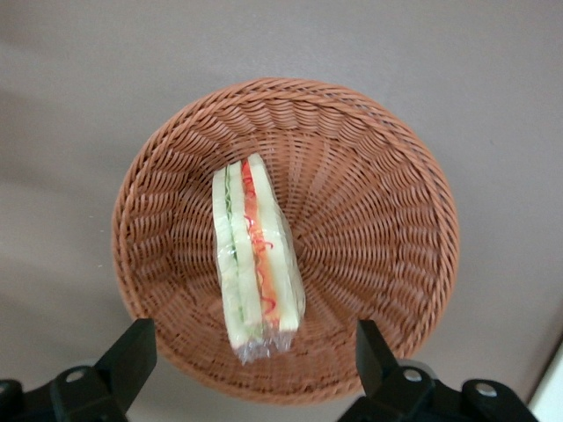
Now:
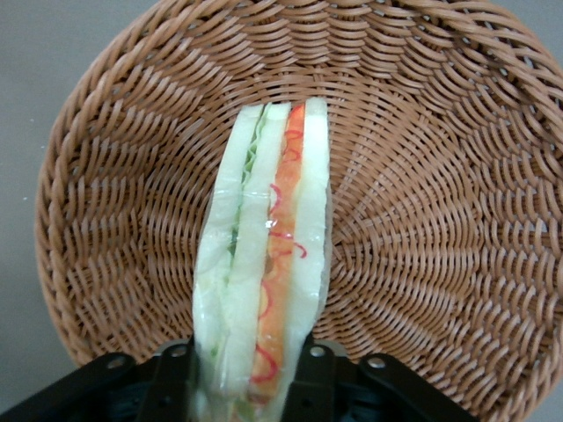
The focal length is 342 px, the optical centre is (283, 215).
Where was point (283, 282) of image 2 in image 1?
[257, 269]
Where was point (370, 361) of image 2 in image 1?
on the gripper
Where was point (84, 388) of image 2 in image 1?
on the gripper
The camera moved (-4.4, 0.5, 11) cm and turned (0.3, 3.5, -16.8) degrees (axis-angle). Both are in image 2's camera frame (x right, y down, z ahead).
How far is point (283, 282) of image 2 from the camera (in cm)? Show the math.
Same point in image 1: (257, 269)
Lens distortion: small
With the camera's turn undone = (257, 269) rotated by (-0.3, -3.5, 16.8) degrees = (221, 258)
Parallax in x = 221 - 283 = -62 px
Pixels from centre = 221 - 283 = -62 px
Depth = (focal length * move right - pixels from centre * move ahead) / parallax = (342 * (-4.4) - (-62) * 11) / (-62) = (-1504.8 - (-682)) / (-62) = -822.8 / (-62) = 13.3 cm
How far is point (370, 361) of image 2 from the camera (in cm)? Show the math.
Same point in image 1: it moves with the camera, so can't triangulate
Estimated depth ≈ 10.9 cm
